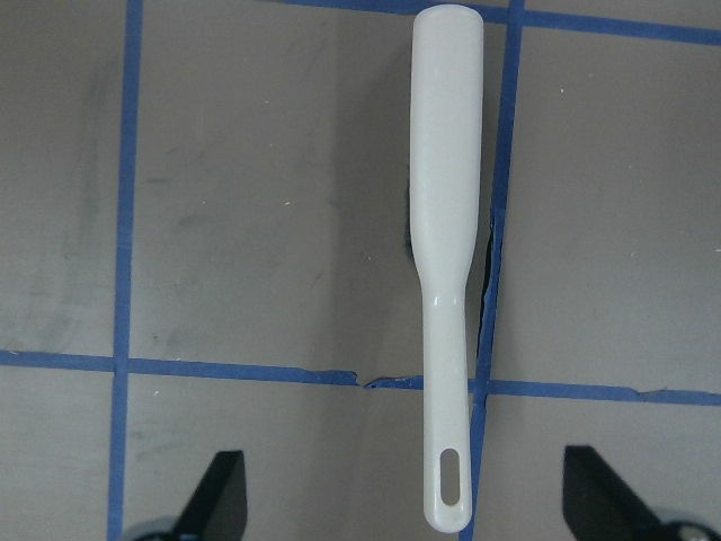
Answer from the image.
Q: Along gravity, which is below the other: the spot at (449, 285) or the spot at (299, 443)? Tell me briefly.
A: The spot at (299, 443) is lower.
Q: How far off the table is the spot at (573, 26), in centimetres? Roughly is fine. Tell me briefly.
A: Its height is 0 centimetres.
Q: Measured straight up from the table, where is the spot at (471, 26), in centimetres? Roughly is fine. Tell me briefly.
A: It's 4 centimetres up.
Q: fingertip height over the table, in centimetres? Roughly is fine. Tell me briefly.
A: I'd estimate 18 centimetres.
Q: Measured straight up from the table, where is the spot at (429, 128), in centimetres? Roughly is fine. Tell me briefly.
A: It's 4 centimetres up.
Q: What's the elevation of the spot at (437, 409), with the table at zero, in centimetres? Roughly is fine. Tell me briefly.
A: It's 7 centimetres up.
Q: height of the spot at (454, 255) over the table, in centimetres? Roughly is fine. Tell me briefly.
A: It's 5 centimetres up.
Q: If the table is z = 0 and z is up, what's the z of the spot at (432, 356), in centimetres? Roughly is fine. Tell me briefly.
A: It's 6 centimetres up.
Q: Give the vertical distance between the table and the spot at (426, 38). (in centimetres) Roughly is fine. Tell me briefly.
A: It's 4 centimetres up.
